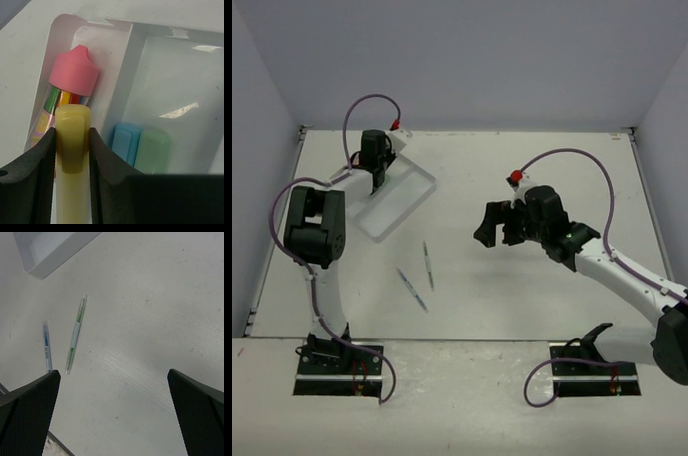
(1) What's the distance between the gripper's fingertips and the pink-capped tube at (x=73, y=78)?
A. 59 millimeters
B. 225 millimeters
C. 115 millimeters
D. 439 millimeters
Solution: A
